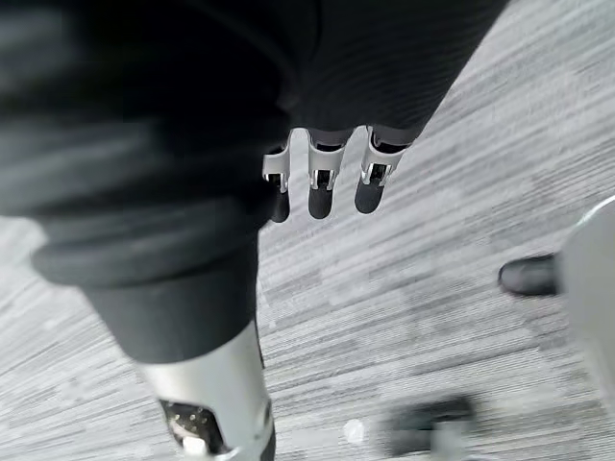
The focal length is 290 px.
- In this picture, how far from the camera is the spot at (180, 418)?
- It's roughly 0.069 meters from the lens.
- Which is the more faraway one, the spot at (445, 122) or the spot at (213, 259)?
- It would be the spot at (445, 122).
- is the spot at (412, 345) further away than 0.4 meters from cam
Answer yes or no.
- yes
- Which one is more distant from the lens: the spot at (285, 413) or the spot at (497, 167)?
- I think the spot at (285, 413).
- What's the distance to the spot at (490, 195) from the camera position?
- I'd estimate 0.514 meters.
